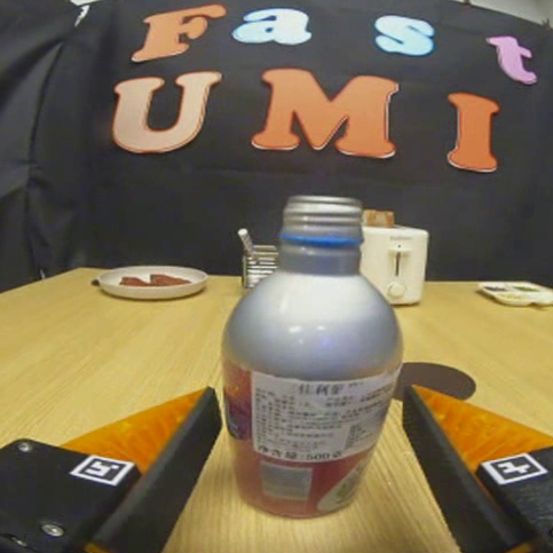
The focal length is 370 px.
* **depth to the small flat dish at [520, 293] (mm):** 717
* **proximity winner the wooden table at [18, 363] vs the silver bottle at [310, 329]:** silver bottle
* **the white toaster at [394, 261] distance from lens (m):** 0.656
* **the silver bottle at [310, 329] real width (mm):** 65
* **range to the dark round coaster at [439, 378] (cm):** 34.8
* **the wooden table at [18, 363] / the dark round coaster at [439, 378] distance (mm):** 433
